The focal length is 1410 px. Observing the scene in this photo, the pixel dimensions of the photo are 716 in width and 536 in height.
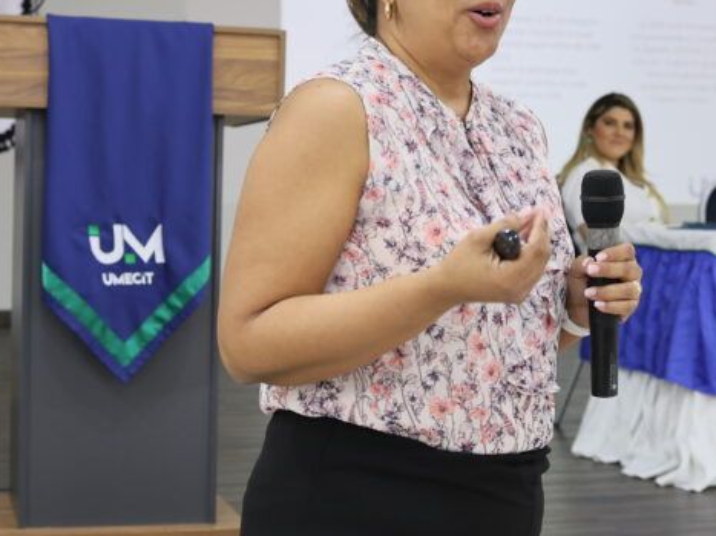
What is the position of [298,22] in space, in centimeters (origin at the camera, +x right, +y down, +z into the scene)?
(-32, -133, 760)

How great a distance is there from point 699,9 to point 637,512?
17.8 feet

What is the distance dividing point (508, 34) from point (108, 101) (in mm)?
5149

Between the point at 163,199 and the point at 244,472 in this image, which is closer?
the point at 163,199

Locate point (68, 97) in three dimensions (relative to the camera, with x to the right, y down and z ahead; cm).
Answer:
(-56, -33, 270)

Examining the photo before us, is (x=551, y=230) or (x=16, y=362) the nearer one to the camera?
(x=551, y=230)

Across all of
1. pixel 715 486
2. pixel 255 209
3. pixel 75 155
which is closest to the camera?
pixel 255 209

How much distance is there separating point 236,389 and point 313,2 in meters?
2.62

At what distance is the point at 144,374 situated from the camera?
9.29ft

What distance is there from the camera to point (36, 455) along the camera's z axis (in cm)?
279

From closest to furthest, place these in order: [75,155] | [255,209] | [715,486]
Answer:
1. [255,209]
2. [75,155]
3. [715,486]

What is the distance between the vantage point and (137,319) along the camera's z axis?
109 inches

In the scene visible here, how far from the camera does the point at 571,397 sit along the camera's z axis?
520cm

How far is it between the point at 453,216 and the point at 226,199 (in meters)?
6.27

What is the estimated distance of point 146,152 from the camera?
109 inches

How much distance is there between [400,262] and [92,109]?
1.60 meters

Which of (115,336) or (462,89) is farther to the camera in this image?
(115,336)

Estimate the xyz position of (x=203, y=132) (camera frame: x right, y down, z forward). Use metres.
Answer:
(-0.31, -0.27, 2.79)

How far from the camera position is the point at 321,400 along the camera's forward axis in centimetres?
126

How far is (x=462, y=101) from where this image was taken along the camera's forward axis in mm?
1378

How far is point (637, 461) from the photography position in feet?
13.6

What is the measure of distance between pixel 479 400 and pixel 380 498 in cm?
12

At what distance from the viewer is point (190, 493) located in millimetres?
2905
